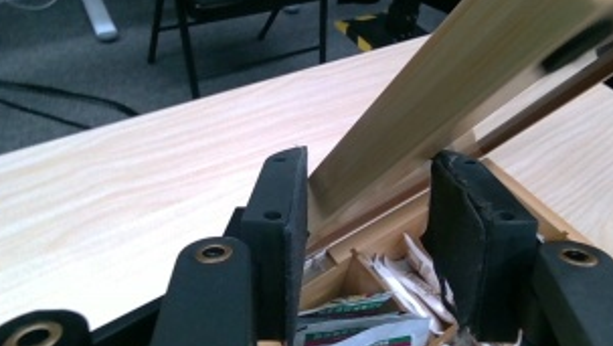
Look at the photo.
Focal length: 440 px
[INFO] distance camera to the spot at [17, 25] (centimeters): 159
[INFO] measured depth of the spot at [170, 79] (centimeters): 148
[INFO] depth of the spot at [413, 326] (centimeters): 23
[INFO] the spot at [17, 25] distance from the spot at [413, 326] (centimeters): 184
